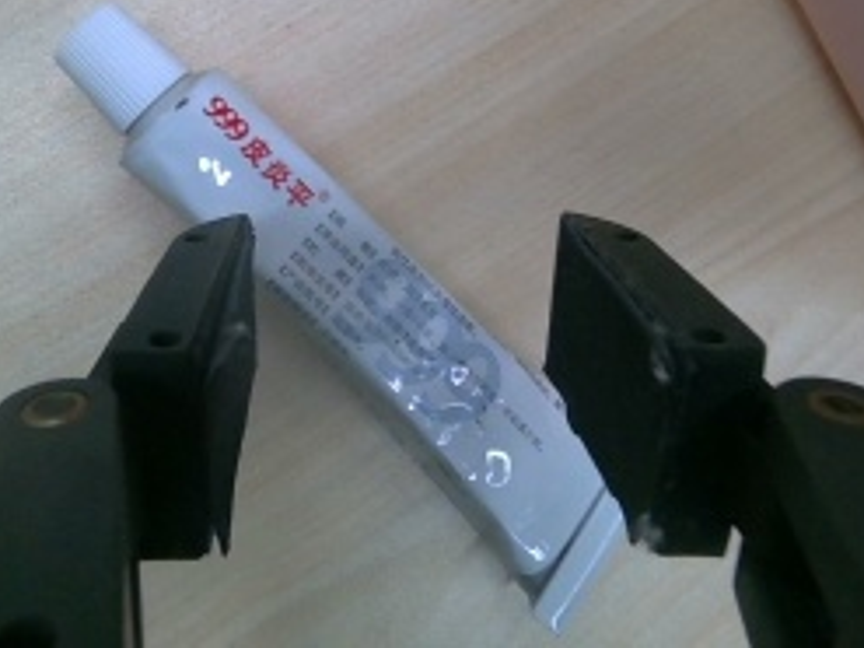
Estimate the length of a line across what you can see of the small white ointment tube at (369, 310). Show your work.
True span ≈ 12.9 cm
Edges: (96, 14), (601, 562)
Span in the image = √((601 − 96)² + (562 − 14)²) = 745 px
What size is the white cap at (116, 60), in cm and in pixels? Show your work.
True span ≈ 1.6 cm
Edges: (81, 22), (153, 99)
Span in the image = √((153 − 81)² + (99 − 22)²) = 105 px
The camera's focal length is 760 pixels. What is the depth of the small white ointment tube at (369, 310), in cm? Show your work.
Depth = focal length × true span / span in the image = 760 × 12.9 / 745 = 13.2 cm
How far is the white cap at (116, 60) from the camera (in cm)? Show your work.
Depth = focal length × true span / span in the image = 760 × 1.6 / 105 = 11.6 cm
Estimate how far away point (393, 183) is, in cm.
13.9
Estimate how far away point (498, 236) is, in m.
0.143
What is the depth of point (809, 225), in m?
0.153
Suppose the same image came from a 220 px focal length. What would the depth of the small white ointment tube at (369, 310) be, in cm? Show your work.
Depth = focal length × true span / span in the image = 220 × 12.9 / 745 = 3.8 cm
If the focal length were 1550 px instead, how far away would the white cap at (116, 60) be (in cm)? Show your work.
Depth = focal length × true span / span in the image = 1550 × 1.6 / 105 = 23.6 cm
